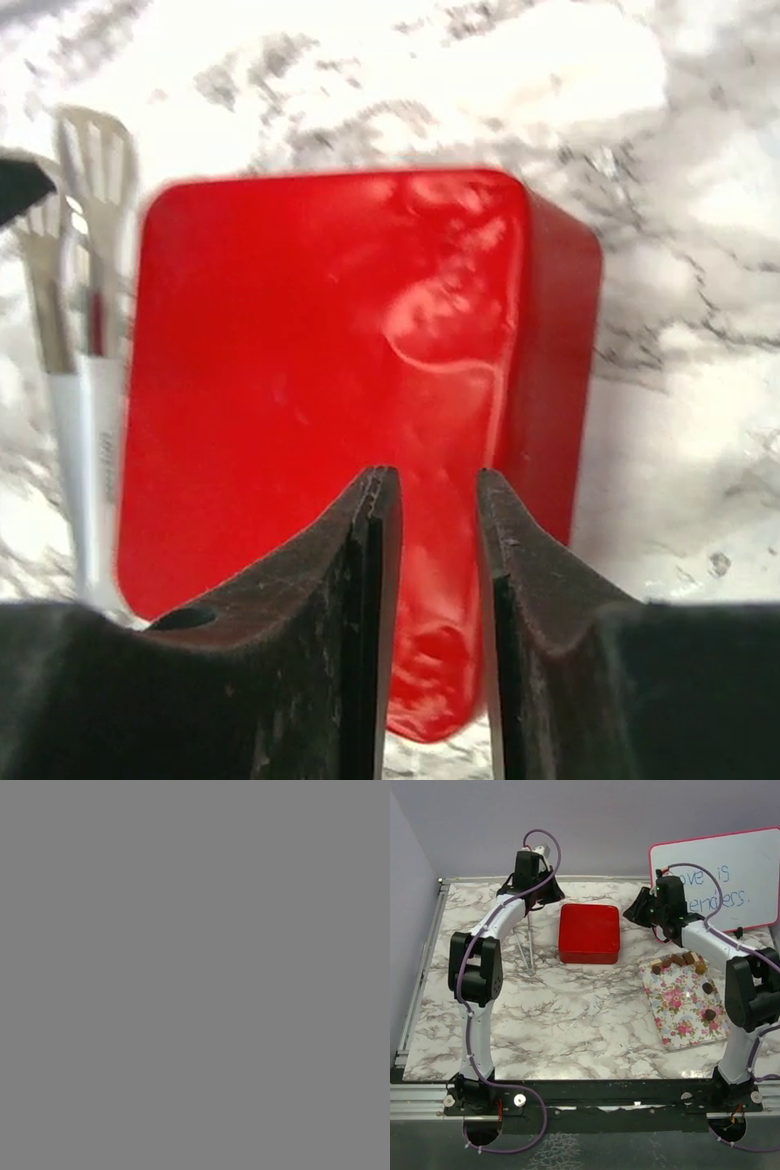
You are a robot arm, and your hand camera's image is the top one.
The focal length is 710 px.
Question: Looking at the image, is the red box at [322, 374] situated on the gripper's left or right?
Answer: Left, I think.

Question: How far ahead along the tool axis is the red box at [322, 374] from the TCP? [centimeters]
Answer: The red box at [322, 374] is 8.3 centimeters ahead.

